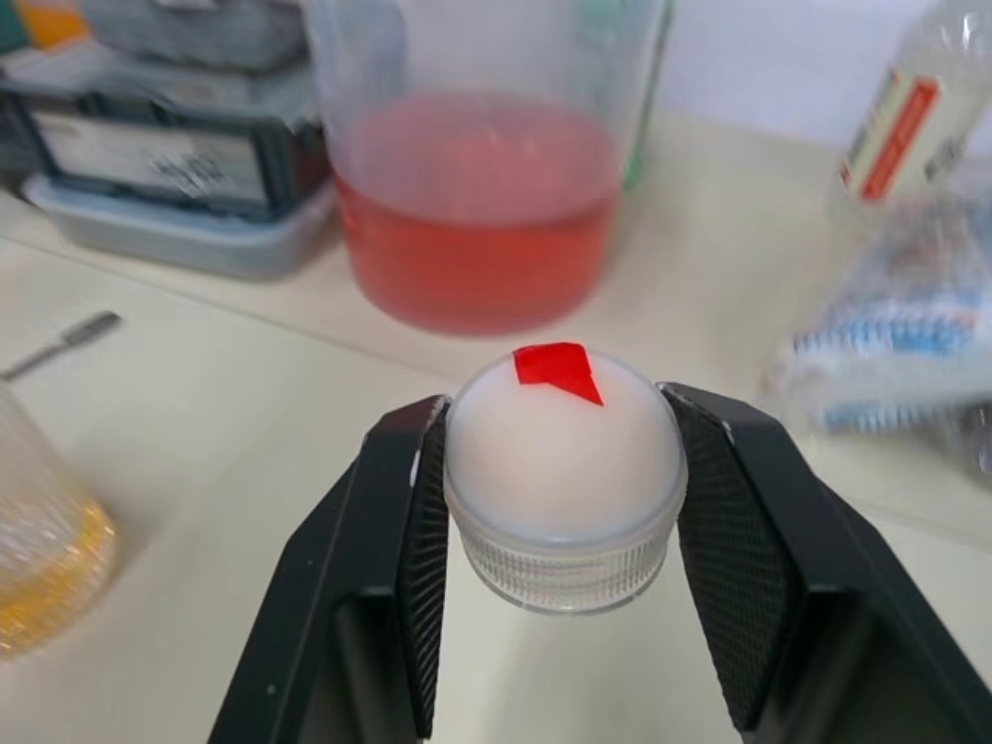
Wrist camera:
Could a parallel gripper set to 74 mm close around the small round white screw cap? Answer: yep
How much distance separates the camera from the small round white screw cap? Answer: 80 mm
